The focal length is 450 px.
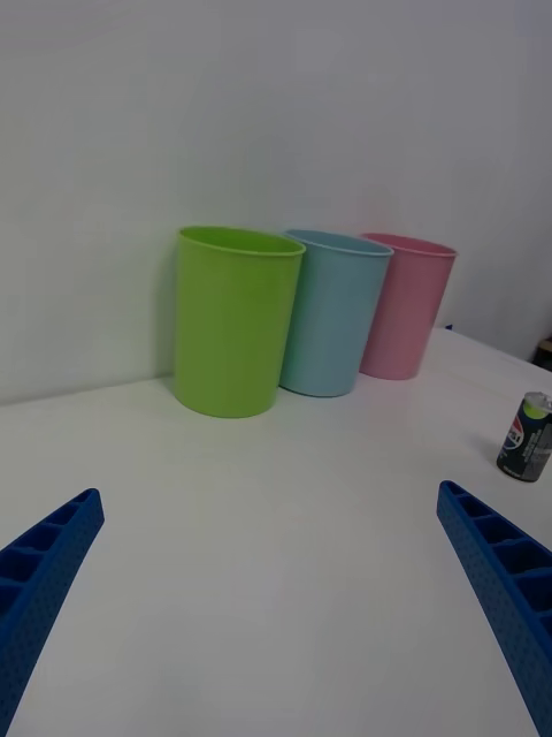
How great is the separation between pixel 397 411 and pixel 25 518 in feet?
1.56

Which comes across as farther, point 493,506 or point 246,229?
point 246,229

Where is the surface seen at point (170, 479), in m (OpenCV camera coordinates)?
(-0.105, 0.110, 0.457)

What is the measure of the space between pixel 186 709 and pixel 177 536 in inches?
5.43

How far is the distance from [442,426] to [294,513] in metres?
0.29

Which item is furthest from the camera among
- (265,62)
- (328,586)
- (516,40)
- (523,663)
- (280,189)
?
(516,40)

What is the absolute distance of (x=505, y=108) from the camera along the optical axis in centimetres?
85.2

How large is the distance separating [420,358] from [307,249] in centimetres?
31.3

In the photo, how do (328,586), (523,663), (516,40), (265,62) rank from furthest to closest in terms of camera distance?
1. (516,40)
2. (265,62)
3. (328,586)
4. (523,663)

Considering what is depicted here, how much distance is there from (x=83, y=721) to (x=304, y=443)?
0.34m

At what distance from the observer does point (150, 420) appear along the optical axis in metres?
0.55

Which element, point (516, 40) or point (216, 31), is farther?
point (516, 40)

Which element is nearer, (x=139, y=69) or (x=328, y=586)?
(x=328, y=586)

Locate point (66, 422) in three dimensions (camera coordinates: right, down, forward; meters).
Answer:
(-0.240, 0.059, 0.519)

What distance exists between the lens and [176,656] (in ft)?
0.99

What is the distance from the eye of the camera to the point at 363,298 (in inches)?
23.53

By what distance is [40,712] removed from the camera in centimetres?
26.5

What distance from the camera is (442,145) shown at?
0.79m

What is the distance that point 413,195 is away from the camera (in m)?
0.80

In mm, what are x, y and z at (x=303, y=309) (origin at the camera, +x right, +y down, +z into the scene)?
(38, -82, 604)

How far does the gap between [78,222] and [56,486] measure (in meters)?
0.29

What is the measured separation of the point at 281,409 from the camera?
617mm

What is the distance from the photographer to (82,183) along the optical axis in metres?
0.49
